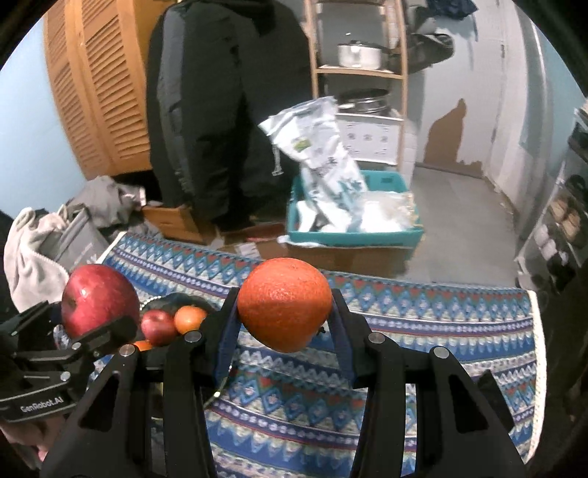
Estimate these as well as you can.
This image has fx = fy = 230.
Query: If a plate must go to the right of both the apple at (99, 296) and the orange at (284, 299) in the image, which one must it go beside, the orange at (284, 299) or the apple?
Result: the orange
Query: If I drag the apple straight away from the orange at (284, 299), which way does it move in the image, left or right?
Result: left
